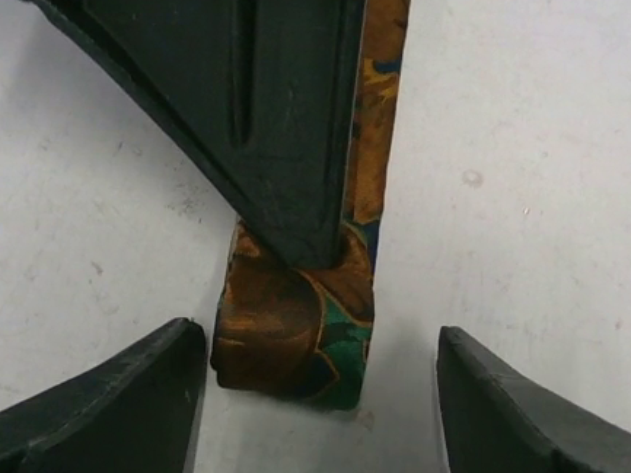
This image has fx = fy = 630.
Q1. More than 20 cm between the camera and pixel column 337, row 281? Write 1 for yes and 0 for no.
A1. 0

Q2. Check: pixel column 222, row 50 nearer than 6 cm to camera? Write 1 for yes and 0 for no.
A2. 0

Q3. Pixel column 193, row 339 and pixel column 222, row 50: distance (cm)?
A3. approx. 6.3 cm

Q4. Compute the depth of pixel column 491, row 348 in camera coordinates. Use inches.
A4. approx. 6.4 in

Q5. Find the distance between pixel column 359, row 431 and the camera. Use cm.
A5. approx. 15.0 cm

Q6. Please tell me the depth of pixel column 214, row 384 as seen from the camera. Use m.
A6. approx. 0.152 m

